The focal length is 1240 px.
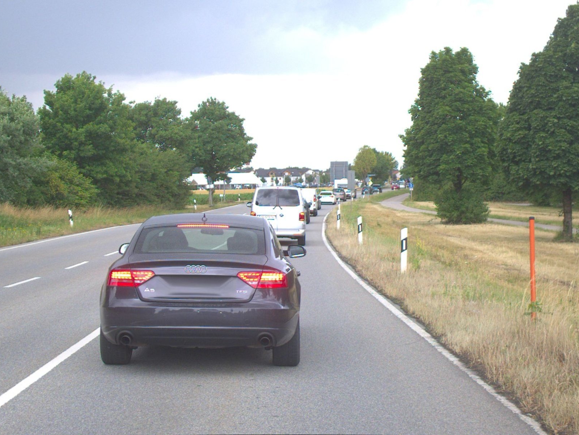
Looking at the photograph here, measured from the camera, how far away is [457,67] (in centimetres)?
7279

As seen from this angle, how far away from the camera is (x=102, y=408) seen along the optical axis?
30.2 feet

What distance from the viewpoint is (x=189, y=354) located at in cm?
1023

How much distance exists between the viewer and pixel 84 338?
45.1 feet

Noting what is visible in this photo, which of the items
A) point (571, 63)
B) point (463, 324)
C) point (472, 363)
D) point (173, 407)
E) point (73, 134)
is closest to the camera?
point (173, 407)

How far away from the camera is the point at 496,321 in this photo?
14.0m

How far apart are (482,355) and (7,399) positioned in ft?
15.6

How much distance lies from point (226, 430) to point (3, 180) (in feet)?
171

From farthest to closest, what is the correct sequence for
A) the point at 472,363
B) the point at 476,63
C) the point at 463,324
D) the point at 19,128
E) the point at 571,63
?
1. the point at 476,63
2. the point at 19,128
3. the point at 571,63
4. the point at 463,324
5. the point at 472,363

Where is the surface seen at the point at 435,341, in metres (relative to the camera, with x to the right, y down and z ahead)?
(1.64, 1.37, 13.89)

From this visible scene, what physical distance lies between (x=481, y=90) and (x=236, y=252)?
6313cm

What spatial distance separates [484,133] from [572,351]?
62.4m

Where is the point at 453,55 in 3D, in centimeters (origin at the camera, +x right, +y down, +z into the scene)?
(969, -949, 7342)

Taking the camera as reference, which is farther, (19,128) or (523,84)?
(19,128)

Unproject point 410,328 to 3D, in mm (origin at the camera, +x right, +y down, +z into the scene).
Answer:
(1484, 1355, 15260)

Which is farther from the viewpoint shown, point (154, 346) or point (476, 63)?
point (476, 63)

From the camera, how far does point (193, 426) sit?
27.8ft

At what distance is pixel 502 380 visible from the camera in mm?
10512

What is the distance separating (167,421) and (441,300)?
9706 mm

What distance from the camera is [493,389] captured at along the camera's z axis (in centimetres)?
1037

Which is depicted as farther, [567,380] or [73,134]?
[73,134]

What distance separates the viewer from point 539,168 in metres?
52.8

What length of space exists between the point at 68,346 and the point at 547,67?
4311 cm
